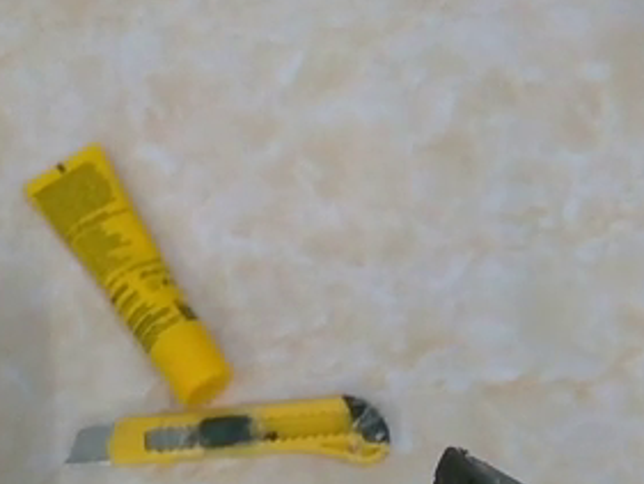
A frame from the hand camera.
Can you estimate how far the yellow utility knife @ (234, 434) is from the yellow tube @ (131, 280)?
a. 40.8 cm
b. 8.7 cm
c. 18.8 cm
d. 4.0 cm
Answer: b
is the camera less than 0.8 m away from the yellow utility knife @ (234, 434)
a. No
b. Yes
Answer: b
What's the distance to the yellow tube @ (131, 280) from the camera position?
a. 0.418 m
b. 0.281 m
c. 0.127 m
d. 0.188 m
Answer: a
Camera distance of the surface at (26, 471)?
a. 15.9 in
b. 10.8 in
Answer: a
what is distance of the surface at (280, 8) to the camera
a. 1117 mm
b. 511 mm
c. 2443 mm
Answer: b
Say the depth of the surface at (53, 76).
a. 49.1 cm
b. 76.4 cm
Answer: a
